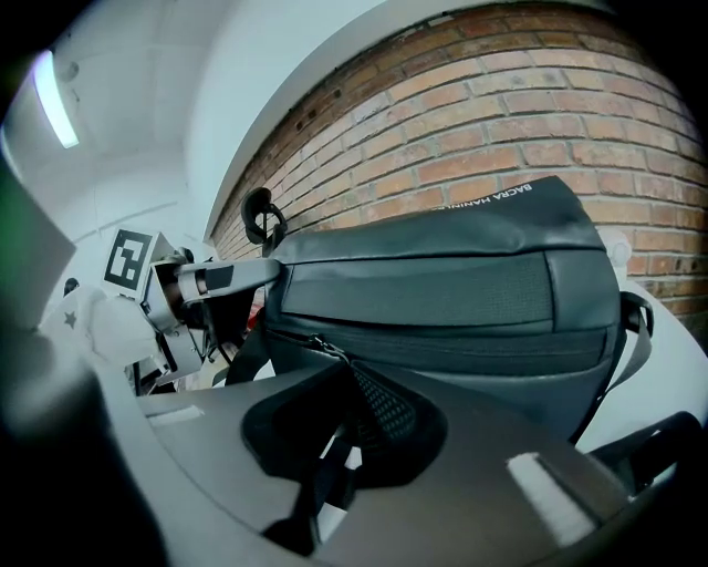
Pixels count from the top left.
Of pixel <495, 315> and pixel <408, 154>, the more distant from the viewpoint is pixel <408, 154>.
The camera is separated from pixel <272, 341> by 15 centimeters.
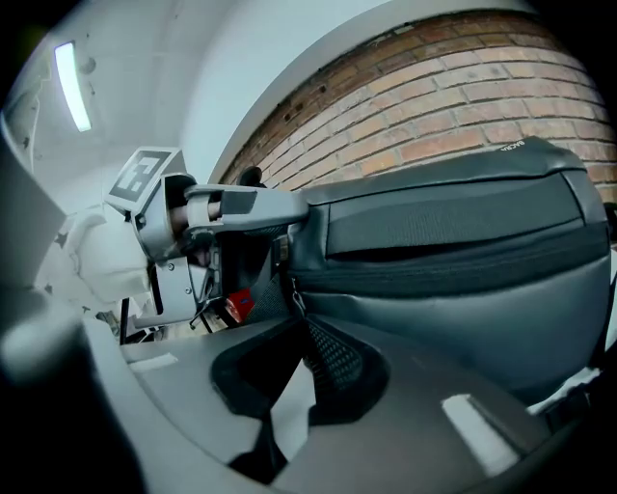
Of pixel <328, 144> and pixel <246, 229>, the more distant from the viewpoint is pixel <328, 144>.
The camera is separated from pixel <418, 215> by 8 centimeters.
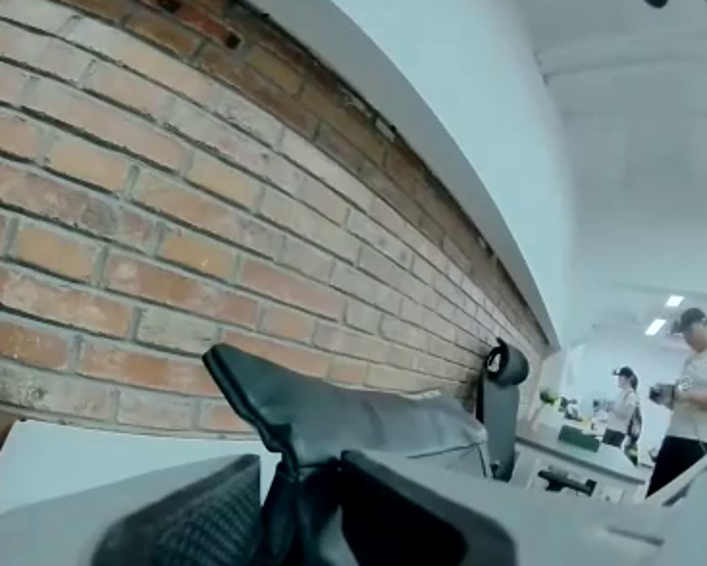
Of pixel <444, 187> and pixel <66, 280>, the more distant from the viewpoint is pixel <444, 187>.
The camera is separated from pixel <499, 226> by 87 centimeters.
